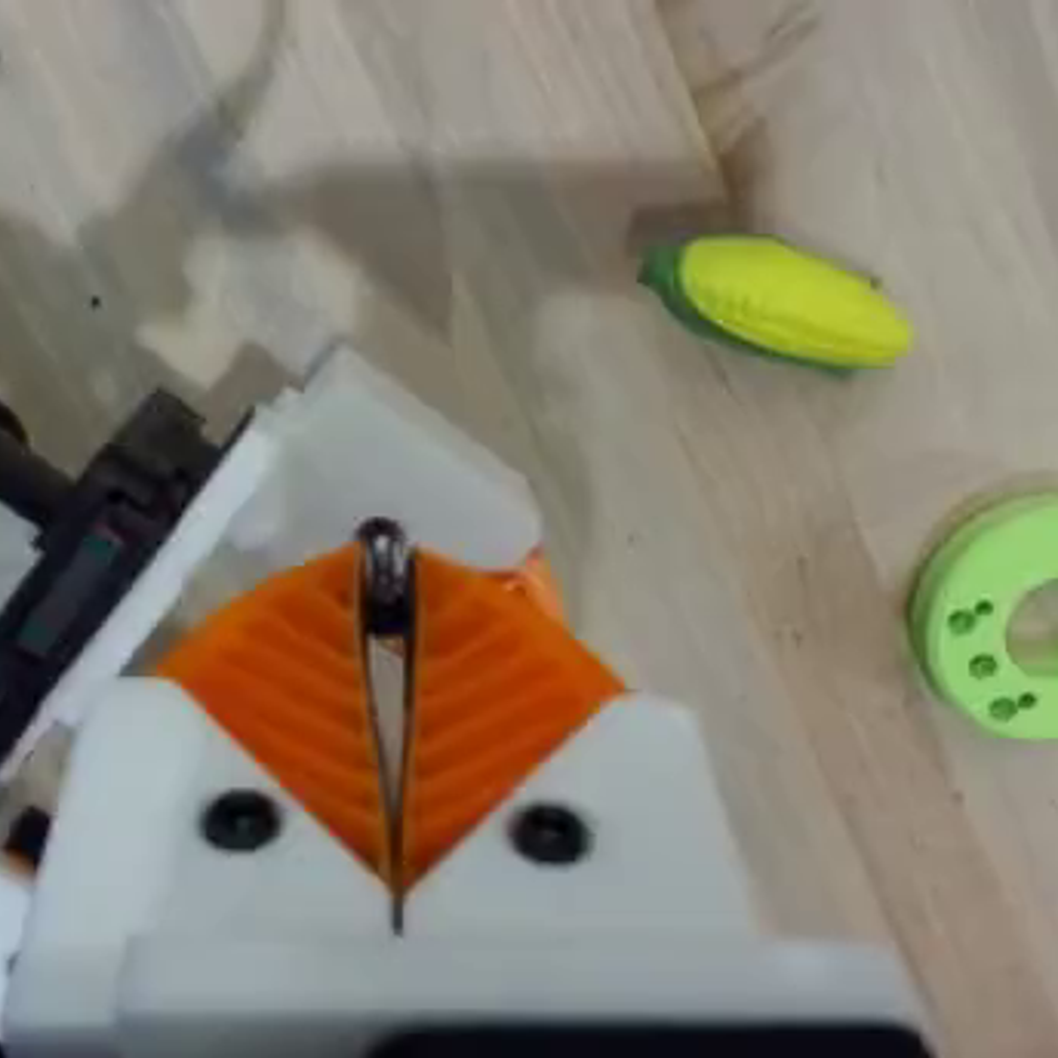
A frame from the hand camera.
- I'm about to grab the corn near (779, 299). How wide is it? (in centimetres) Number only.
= 3.4
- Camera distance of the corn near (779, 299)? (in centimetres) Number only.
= 35.7
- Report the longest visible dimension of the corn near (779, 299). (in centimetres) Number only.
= 9.2
